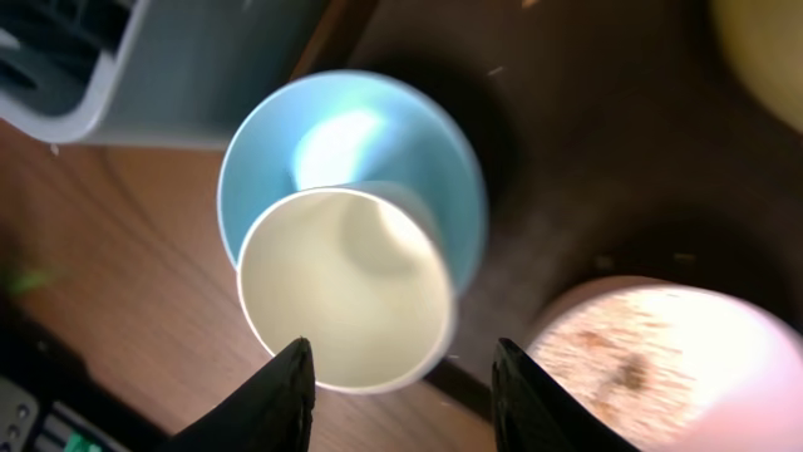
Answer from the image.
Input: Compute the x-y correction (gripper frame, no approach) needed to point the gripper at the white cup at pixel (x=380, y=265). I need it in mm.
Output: 10 left / 38 down
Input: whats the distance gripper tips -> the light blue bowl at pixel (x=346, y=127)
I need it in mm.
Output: 143
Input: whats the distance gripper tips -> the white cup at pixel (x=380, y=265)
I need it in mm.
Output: 122
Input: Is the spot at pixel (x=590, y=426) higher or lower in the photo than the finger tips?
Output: lower
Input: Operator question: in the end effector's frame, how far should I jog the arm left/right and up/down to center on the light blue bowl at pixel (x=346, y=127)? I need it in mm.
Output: 27 left / 30 up
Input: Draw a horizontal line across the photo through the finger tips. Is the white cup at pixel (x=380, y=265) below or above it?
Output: above
